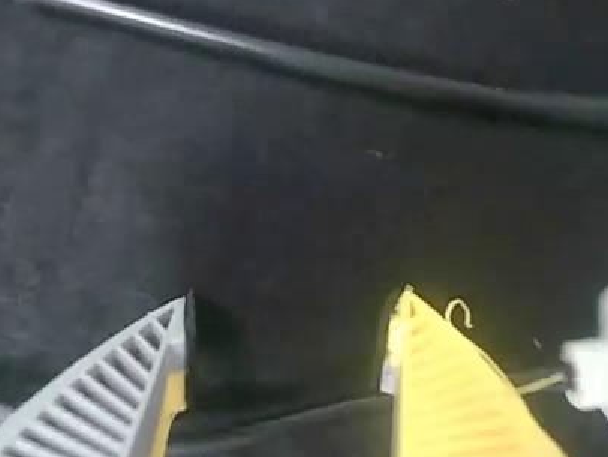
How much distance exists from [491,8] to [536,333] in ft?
0.214

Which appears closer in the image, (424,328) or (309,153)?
(424,328)

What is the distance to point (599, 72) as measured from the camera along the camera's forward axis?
130mm

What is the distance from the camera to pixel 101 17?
4.79 inches

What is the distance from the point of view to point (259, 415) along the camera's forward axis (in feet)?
0.477

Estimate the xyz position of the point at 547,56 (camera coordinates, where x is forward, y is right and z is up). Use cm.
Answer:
(12.9, 4.5, 3.2)

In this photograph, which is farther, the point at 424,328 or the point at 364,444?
the point at 364,444

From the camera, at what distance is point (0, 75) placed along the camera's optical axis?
0.124 meters

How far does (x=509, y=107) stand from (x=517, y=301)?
39 mm

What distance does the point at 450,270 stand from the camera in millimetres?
139

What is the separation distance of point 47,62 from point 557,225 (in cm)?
10.3

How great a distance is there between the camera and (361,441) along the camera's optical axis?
148mm

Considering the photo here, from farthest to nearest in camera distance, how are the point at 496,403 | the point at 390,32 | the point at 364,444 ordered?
the point at 364,444
the point at 390,32
the point at 496,403

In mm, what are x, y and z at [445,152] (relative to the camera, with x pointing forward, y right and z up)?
(133, 27, 15)

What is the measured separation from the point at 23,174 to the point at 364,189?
66 mm

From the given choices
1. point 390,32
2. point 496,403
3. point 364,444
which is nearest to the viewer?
point 496,403

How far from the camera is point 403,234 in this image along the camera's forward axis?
13.7cm

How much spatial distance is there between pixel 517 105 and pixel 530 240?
27mm

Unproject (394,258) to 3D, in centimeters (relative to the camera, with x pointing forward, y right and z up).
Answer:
(13.8, 1.8, -0.6)

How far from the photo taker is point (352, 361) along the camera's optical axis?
0.143 meters

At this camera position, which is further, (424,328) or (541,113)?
(541,113)

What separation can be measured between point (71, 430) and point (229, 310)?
0.169ft

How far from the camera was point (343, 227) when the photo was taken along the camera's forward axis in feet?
0.445
